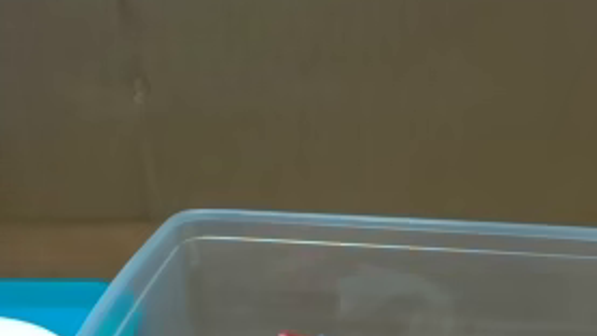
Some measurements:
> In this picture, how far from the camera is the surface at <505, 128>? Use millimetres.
Approx. 607 millimetres
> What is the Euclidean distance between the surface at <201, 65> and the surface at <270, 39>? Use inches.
Approx. 2.4 inches
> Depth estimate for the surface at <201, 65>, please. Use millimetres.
Approx. 601 millimetres
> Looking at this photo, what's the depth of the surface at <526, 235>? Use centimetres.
Approx. 39.6 centimetres
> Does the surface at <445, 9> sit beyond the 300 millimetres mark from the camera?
Yes
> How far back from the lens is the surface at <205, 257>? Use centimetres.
Approx. 41.1 centimetres
